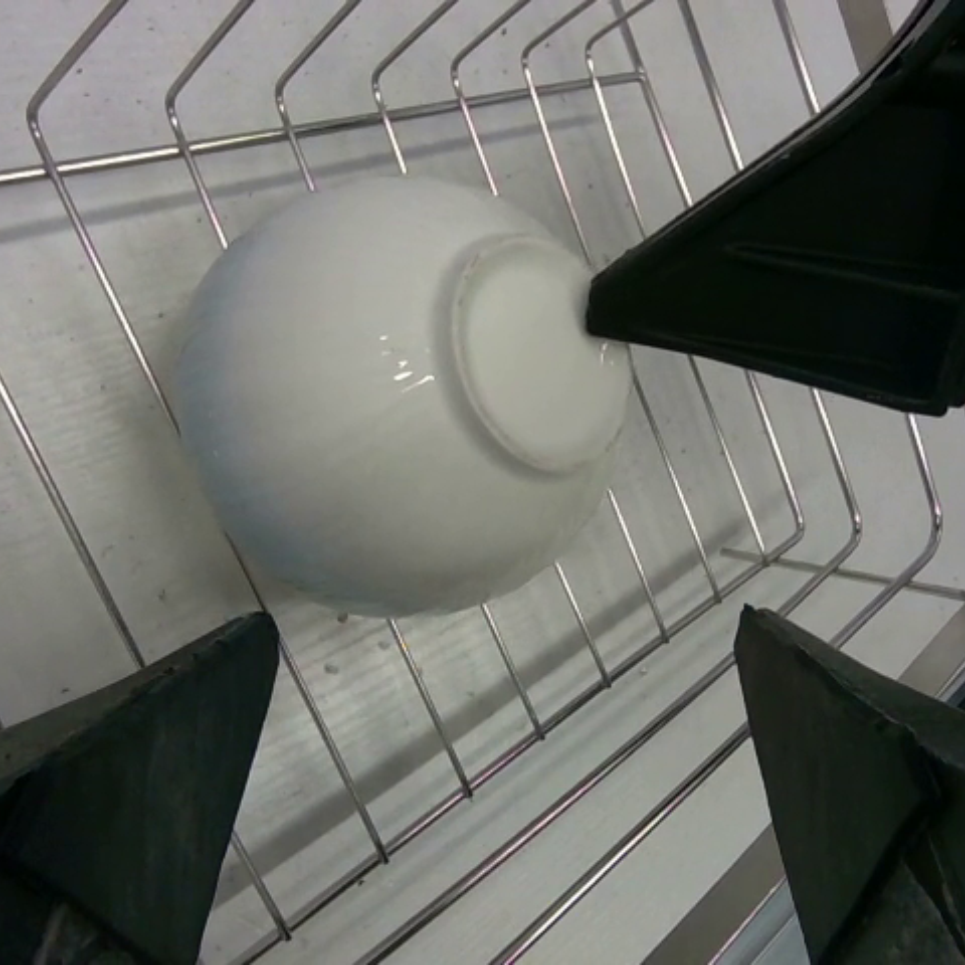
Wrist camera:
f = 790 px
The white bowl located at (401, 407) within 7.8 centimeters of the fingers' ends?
Yes
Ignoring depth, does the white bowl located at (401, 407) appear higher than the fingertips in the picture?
Yes
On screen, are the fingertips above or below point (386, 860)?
Above
